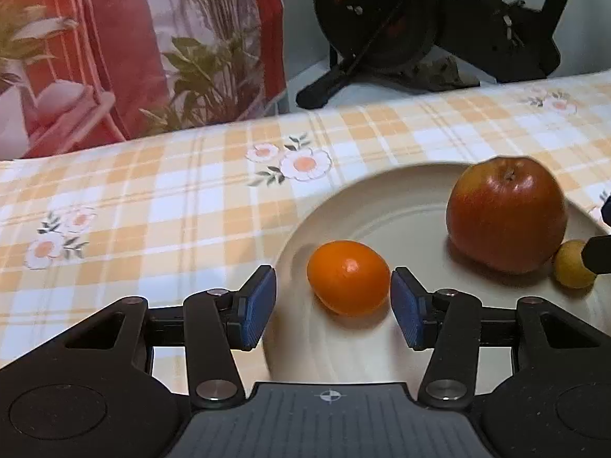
In actual dimensions, is the red apple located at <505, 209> or the small mandarin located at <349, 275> shorter in length?
=> small mandarin
Keeping the red apple where it is, which way must the small mandarin be moved to reach it, right or left?
=> right
To get to the plate located at <395, 212>, must the red apple move right or left in the picture?
=> left
